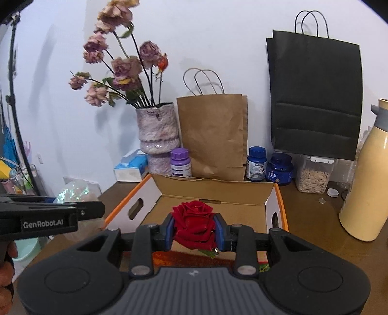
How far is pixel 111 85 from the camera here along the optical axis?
47.5 cm

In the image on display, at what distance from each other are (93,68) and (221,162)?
26.69 inches

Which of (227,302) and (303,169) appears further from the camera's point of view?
(303,169)

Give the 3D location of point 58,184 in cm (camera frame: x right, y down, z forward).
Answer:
(-109.8, 7.9, 114.2)

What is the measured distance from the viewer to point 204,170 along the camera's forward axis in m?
0.567

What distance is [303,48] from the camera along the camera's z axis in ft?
0.971

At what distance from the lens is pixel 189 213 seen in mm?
129

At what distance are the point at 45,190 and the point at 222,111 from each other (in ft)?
5.785

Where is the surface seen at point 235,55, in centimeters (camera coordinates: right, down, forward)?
(12.1, -35.7, 44.2)

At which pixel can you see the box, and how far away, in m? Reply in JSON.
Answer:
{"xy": [213, 186], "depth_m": 0.444}

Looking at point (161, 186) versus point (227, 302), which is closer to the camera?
point (227, 302)

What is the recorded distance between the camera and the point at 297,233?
334 millimetres

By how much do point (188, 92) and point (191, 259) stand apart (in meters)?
0.495

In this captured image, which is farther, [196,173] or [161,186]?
[196,173]

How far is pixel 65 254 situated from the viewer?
54mm

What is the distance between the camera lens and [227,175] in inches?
21.33

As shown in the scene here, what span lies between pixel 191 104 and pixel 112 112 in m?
0.387

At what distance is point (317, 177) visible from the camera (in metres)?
0.426
